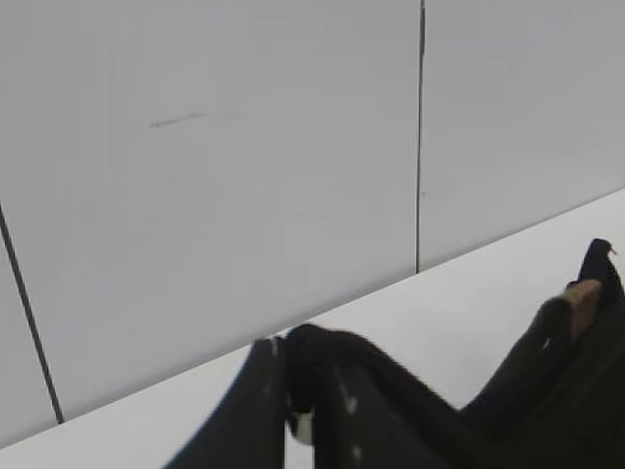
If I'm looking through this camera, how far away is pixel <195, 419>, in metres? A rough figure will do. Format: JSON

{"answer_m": 0.52}

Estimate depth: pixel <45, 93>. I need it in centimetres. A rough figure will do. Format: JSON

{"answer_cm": 45}

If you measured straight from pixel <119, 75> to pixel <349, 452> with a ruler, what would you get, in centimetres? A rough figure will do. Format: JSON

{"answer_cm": 45}

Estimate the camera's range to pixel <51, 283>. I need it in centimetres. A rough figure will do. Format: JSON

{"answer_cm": 51}

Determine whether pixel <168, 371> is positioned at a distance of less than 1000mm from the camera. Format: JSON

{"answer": true}

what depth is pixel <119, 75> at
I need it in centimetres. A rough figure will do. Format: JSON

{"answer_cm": 48}

